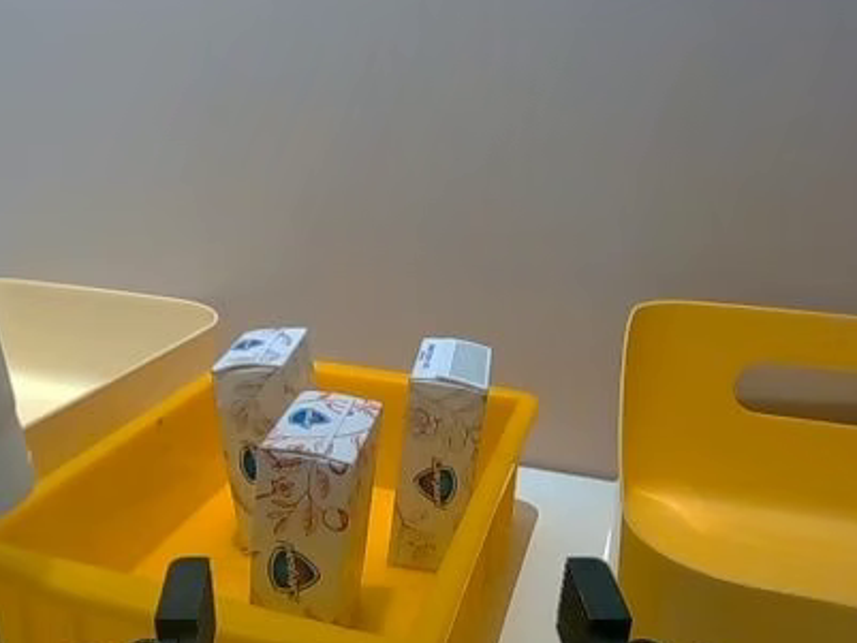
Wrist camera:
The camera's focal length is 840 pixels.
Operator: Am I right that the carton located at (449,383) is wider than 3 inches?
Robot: Nope.
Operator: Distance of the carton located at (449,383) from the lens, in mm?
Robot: It's about 369 millimeters away.
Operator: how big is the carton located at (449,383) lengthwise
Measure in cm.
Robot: It measures roughly 11.1 centimeters.
